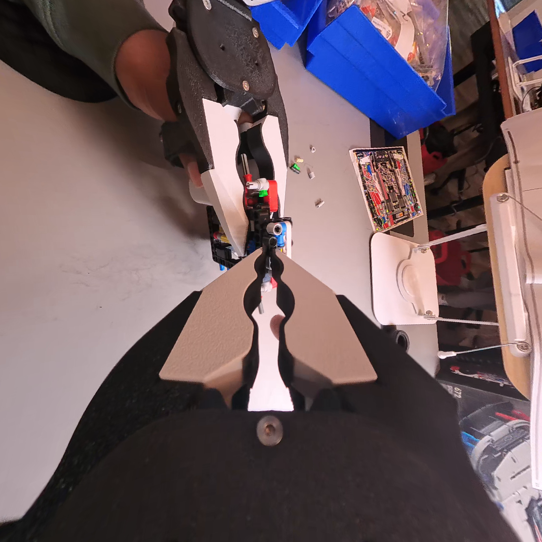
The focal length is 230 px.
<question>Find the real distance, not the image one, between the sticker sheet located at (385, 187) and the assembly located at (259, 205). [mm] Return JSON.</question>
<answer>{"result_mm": 396}</answer>
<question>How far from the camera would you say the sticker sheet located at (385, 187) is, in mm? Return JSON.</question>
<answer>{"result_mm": 458}</answer>
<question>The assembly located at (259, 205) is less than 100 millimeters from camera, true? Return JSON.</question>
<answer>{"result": false}</answer>
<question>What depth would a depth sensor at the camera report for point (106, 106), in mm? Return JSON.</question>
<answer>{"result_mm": 223}</answer>
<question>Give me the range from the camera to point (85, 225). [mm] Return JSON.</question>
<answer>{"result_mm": 203}</answer>
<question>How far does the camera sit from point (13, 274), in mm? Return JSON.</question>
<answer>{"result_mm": 177}</answer>
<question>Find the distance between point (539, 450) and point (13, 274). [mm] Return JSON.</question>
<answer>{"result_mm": 570}</answer>
